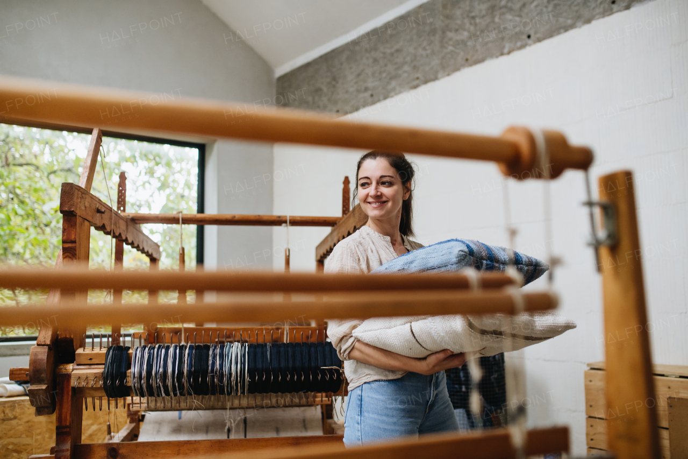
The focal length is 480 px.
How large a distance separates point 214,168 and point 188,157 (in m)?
0.33

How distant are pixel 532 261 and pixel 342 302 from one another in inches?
29.8

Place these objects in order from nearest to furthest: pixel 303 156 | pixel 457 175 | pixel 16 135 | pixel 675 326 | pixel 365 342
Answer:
pixel 365 342 → pixel 675 326 → pixel 457 175 → pixel 16 135 → pixel 303 156

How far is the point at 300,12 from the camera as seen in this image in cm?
401

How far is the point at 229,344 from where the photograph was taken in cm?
173

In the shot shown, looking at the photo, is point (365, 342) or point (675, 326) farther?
point (675, 326)

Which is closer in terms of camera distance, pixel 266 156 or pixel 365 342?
pixel 365 342

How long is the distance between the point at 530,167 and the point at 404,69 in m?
3.26

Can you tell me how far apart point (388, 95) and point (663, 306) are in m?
2.33

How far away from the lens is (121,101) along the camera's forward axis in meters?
0.40

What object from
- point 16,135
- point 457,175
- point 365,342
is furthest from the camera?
point 16,135

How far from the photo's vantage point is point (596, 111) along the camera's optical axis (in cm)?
242

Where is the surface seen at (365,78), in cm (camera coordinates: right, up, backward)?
(18, 123, -389)

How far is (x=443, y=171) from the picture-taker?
3137mm

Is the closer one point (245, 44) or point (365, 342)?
point (365, 342)

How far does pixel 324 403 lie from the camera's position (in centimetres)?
187

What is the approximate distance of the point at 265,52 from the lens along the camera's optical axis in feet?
15.3

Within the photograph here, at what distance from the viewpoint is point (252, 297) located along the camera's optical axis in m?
0.66

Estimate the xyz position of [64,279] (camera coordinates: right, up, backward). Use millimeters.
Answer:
(-255, -45, -435)

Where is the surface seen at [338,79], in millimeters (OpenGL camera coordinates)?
(-49, 1299, -4137)

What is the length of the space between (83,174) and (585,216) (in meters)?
2.30

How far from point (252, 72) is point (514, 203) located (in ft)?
9.93

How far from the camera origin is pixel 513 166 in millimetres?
524
